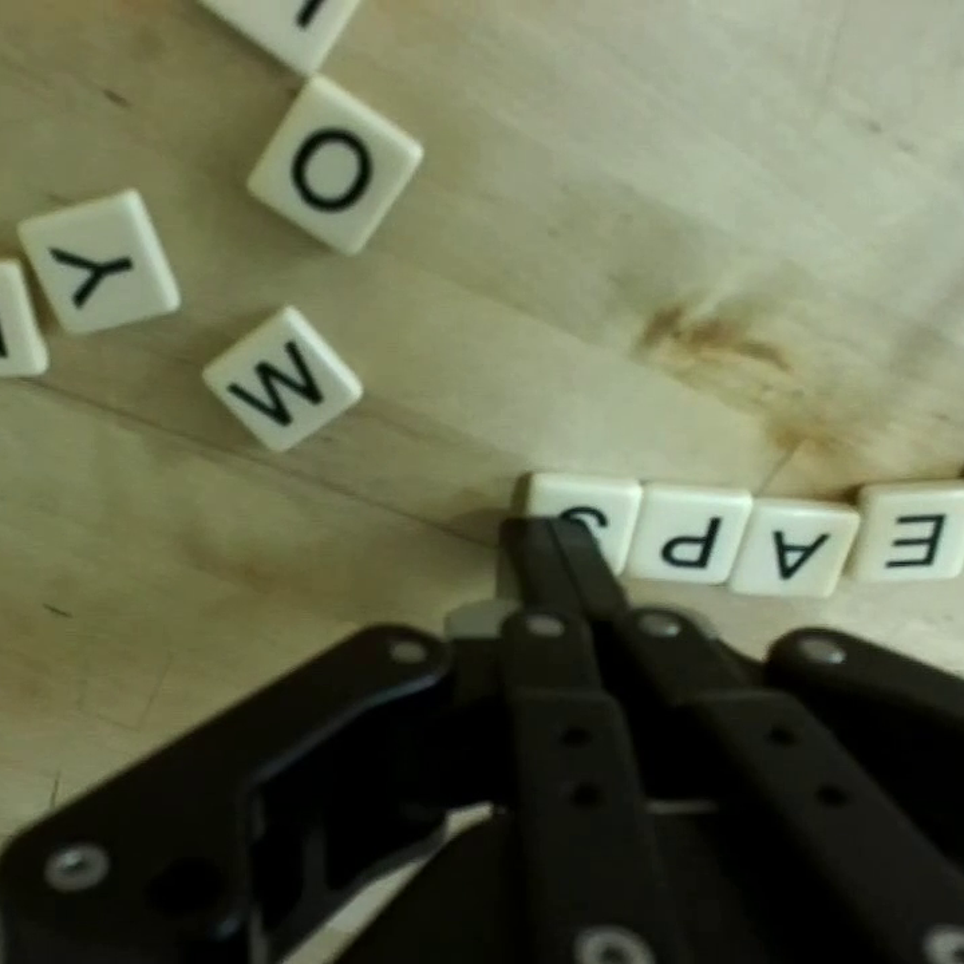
(1) Suppose the planner flips the frame vertically. Which side, left or right, holds the small whitish tile at 280,379?
Solution: left
(2) If you kept only the pixel columns with index above width / 2, would the small whitish tile at 280,379 still be visible?
Solution: no
